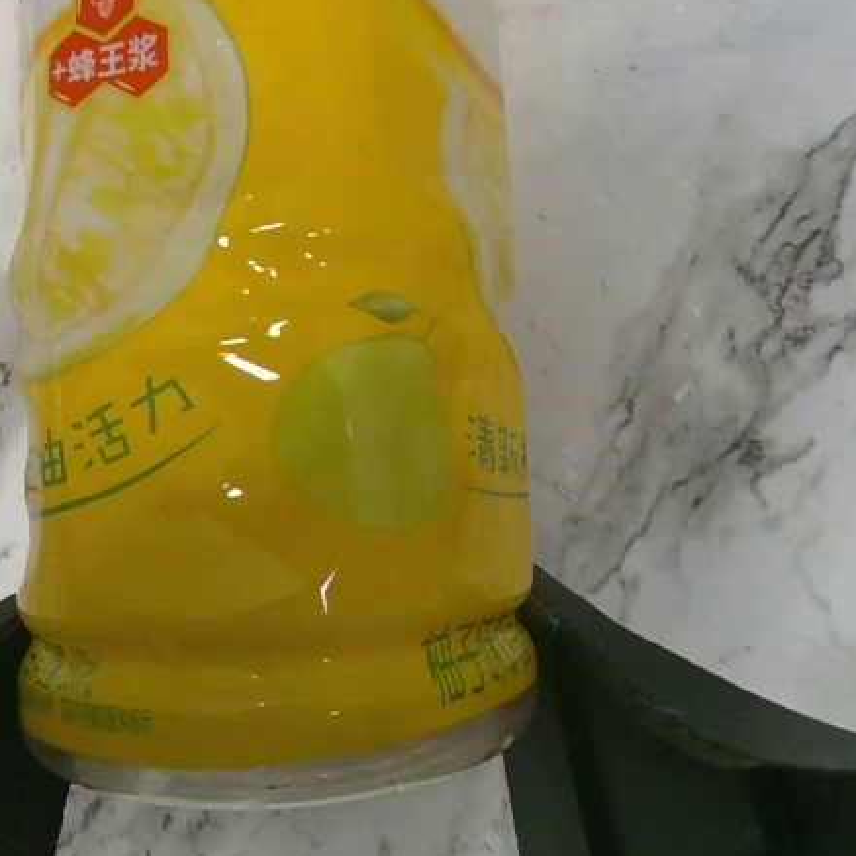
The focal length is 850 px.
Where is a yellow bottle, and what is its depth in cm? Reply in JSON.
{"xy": [277, 586], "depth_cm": 8.7}
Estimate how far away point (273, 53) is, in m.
0.087
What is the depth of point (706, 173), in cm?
15.6
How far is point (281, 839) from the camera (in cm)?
16.5
